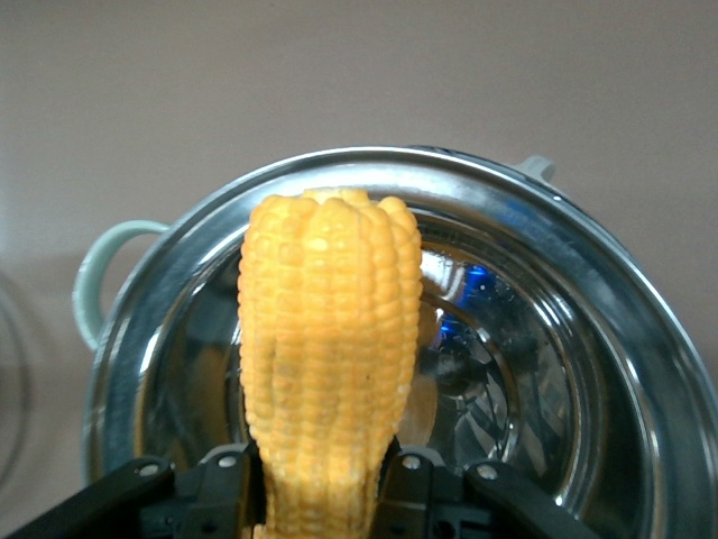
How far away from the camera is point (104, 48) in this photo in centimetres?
35.9

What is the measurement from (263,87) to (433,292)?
0.673ft

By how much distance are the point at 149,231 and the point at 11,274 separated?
277mm

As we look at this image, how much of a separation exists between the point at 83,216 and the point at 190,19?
0.181 metres

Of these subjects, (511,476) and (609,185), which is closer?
(511,476)

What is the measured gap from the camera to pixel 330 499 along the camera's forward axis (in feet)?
0.365

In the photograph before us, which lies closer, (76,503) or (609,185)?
(76,503)

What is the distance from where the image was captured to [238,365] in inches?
8.49

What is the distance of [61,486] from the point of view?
1.153 feet

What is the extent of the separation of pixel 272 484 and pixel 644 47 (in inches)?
12.14

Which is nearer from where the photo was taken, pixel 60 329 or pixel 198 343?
pixel 198 343

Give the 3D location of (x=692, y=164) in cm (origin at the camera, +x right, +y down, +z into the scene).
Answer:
(19.3, -6.2, 25.0)

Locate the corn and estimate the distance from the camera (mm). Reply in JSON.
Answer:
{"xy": [331, 338], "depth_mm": 103}

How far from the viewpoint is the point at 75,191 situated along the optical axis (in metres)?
0.360

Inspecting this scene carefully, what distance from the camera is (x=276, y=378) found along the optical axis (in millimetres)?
107

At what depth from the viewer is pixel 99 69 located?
359 millimetres

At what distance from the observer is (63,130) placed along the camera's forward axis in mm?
366

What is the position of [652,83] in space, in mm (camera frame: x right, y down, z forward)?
(174, -112, 257)
